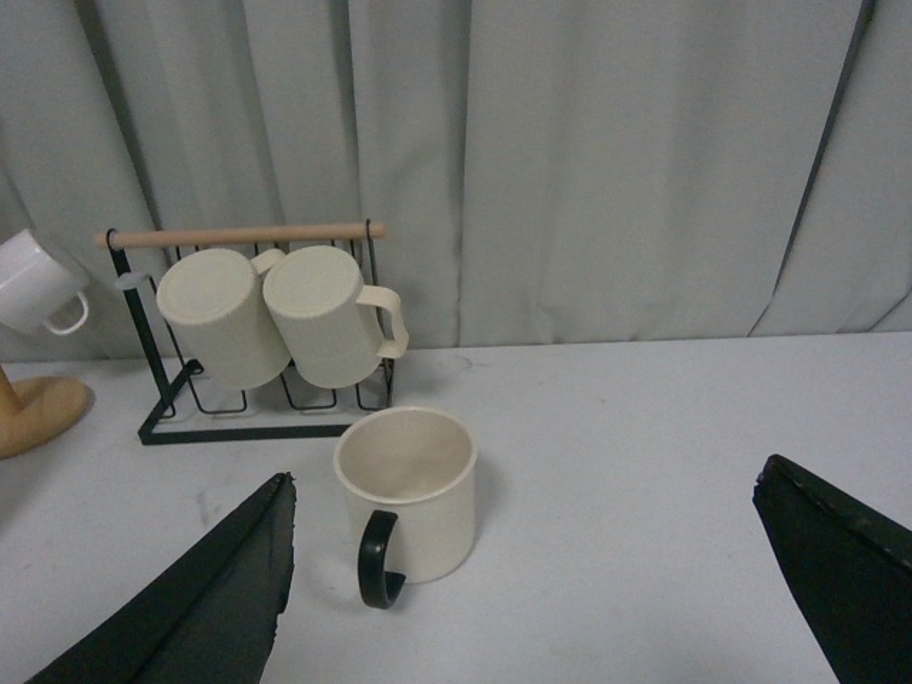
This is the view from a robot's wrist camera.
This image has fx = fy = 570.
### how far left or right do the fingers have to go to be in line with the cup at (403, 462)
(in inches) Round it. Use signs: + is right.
-2

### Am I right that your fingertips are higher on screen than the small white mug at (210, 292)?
no

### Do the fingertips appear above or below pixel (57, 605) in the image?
above

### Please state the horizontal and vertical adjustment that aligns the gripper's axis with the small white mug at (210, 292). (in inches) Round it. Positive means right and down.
[-8, 4]

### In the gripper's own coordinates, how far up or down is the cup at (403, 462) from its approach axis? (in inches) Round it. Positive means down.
9

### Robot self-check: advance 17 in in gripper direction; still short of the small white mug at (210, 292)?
no

